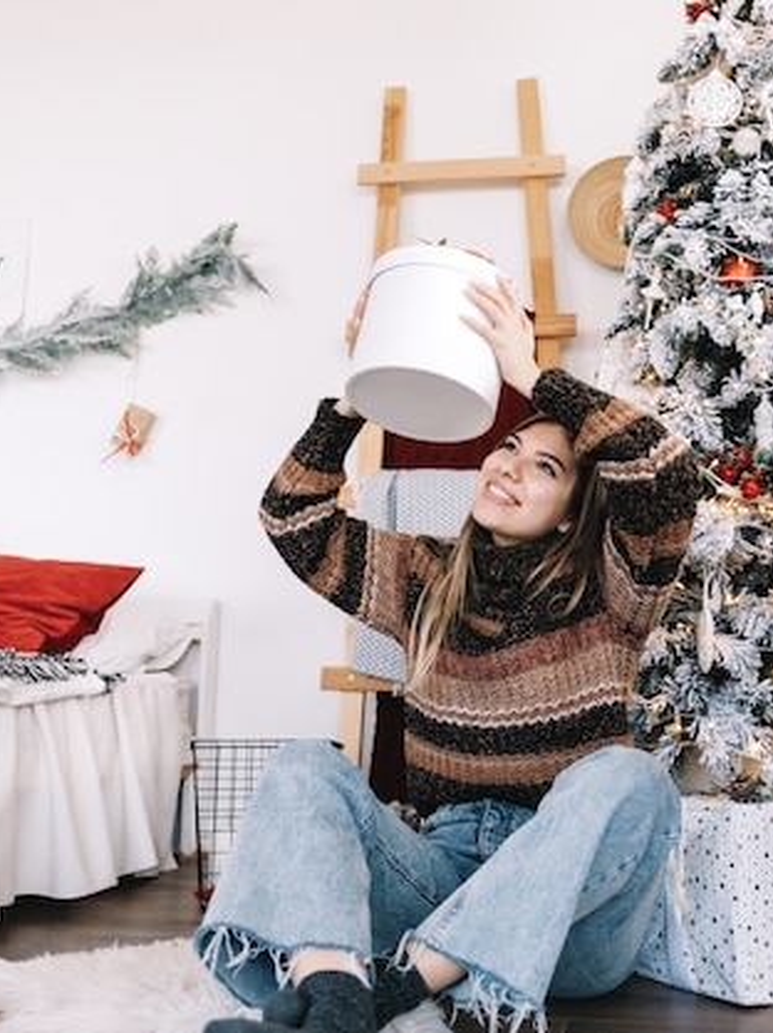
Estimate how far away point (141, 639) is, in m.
2.407
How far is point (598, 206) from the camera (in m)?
2.492
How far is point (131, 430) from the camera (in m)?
2.645
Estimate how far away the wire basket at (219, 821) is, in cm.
239.1
